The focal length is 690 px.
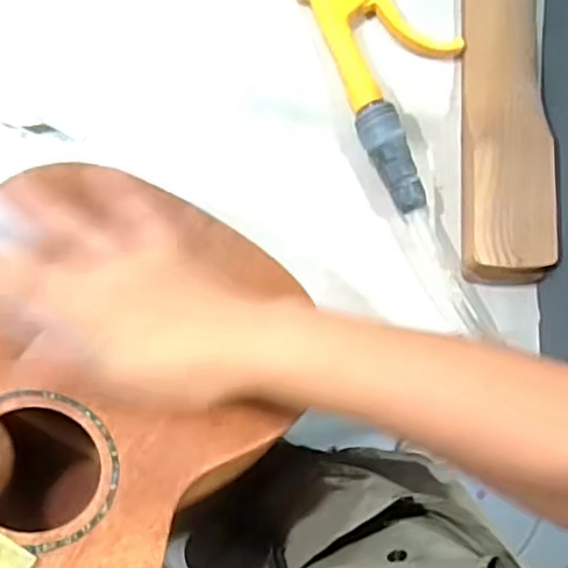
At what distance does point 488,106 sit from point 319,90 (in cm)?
11.5

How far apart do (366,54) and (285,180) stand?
4.20 inches

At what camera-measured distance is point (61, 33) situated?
48.1 centimetres

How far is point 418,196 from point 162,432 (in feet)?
0.806

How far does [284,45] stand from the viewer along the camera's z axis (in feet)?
1.660

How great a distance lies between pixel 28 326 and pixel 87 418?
53 millimetres

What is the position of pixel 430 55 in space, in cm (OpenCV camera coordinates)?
(10.0, -15.7, 50.7)

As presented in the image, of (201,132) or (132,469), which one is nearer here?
(132,469)

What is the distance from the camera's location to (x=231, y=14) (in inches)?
20.03

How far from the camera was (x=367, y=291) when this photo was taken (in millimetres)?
485

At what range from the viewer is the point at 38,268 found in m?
0.336

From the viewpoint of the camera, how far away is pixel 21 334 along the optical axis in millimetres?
319

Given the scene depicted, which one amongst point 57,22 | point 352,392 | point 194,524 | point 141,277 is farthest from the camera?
point 194,524

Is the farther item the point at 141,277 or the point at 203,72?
the point at 203,72

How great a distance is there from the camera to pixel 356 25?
1.672ft

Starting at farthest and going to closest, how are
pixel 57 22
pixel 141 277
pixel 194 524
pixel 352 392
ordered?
pixel 194 524 > pixel 57 22 > pixel 141 277 > pixel 352 392

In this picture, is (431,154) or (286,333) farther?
(431,154)

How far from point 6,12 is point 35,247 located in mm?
223

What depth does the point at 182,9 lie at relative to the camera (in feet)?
1.657

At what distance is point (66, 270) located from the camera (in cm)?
33.7

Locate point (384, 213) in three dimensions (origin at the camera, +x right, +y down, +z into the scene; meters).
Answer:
(0.069, -0.047, 0.494)

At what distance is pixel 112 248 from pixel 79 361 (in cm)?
6.3

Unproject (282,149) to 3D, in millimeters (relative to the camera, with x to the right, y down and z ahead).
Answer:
(-3, -93, 497)
